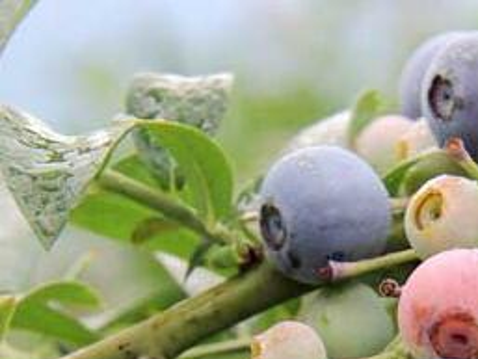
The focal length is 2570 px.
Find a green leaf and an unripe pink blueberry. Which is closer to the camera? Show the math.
Green leaf: at (131, 216), depth: about 35.8 cm
Unripe pink blueberry: at (464, 309), depth: about 26.9 cm
Comparison: 26.9 < 35.8
Closer: unripe pink blueberry
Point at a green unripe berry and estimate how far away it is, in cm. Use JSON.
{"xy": [451, 216], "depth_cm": 28.0}
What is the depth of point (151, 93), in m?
0.341
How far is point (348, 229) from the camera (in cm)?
28.9
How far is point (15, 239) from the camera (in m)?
0.323
